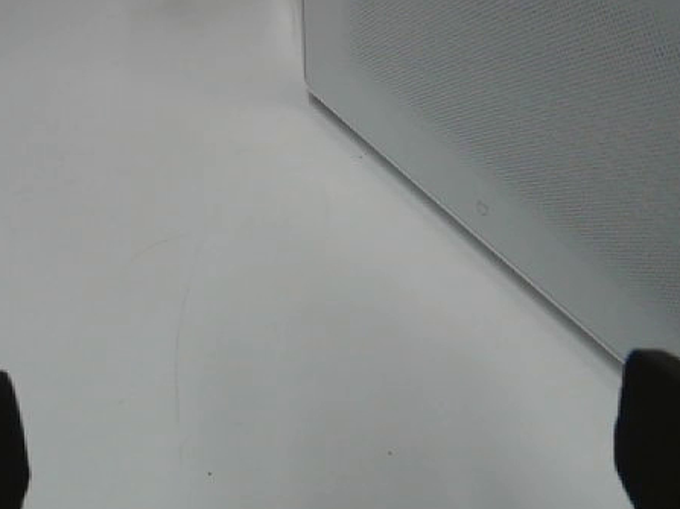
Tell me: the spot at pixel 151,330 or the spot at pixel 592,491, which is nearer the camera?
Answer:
The spot at pixel 592,491.
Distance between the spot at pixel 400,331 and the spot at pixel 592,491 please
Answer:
12.6 cm.
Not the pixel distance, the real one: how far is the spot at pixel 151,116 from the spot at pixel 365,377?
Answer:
26.5 cm.
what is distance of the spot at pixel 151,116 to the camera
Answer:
54.6 cm.
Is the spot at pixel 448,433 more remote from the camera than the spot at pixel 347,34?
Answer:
No.
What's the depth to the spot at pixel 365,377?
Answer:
40.9 cm.
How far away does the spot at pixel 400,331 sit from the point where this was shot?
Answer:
42.7 cm.
